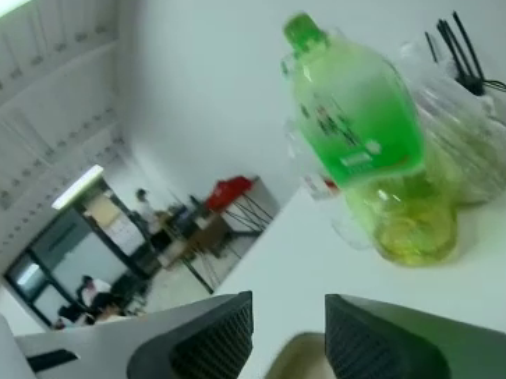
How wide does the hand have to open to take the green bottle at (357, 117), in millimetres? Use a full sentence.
The real width of the green bottle at (357, 117) is roughly 97 mm.
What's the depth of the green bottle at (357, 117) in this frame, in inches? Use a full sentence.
Measured from the camera, the green bottle at (357, 117) is 6.2 in away.
